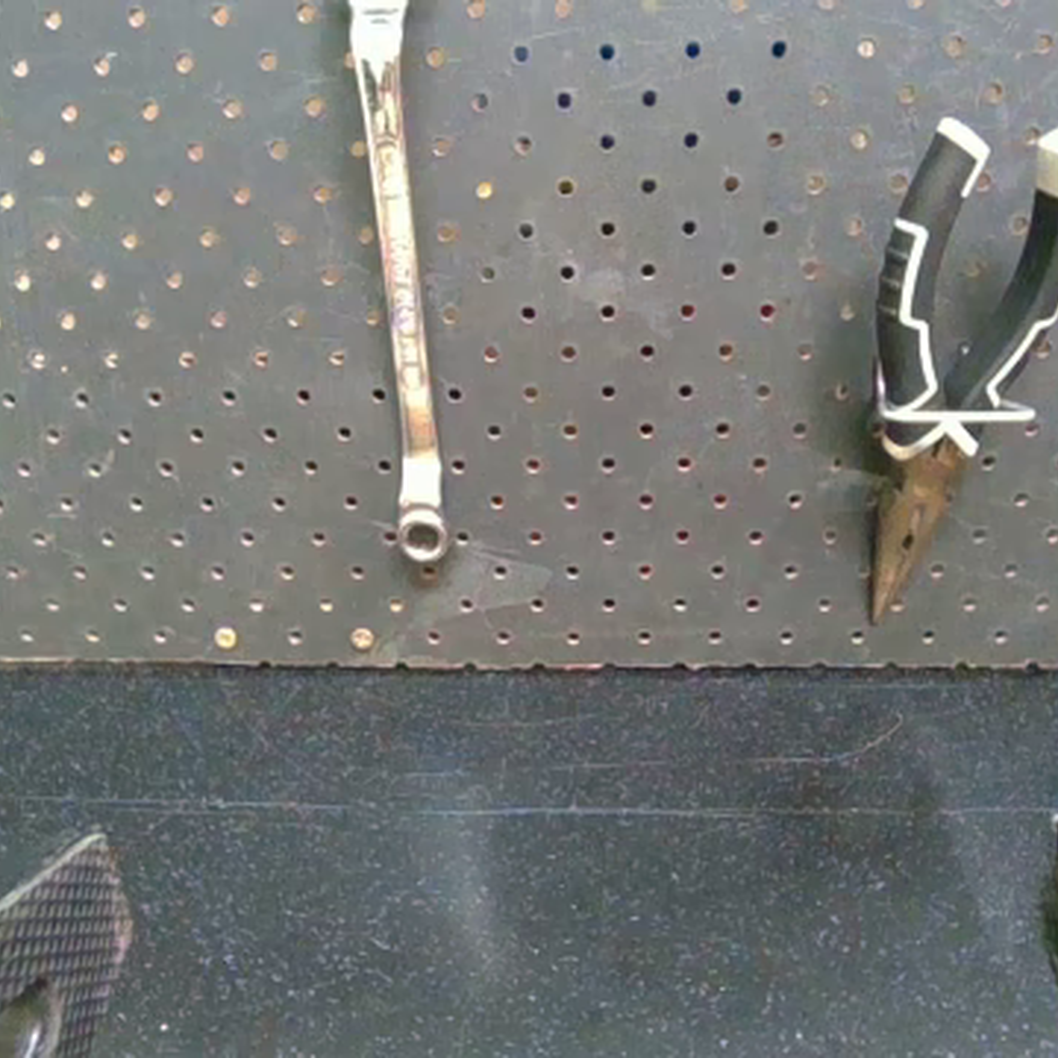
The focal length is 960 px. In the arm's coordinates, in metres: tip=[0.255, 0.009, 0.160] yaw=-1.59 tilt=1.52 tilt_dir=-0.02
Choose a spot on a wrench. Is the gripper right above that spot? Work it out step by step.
Wrench: at (401, 295)
Spot straight below the gripper: below the picture
Gap right in the picture ≈ -0.066 m
Gap up in the picture ≈ 0.236 m
Picture right, in the arm's axes = (cos(yaw), sin(yaw)) = (cos(-1.59), sin(-1.59)) = (-0.019, -1.000)
Picture up, in the arm's axes = (-sin(yaw), cos(yaw)) = (1.000, -0.019)
Move = gap right × picture right + gap up × picture up = -0.066 × (-0.019, -1.000) + 0.236 × (1.000, -0.019) = (0.237, 0.062) m
New position = tip + move = (0.255, 0.009) + (0.237, 0.062) = (0.492, 0.071) m
Length of the move = √(0.237² + 0.062²) = 0.245 m
Lined up (within 0.02 m)? 0.245 ≥ 0.02, so no
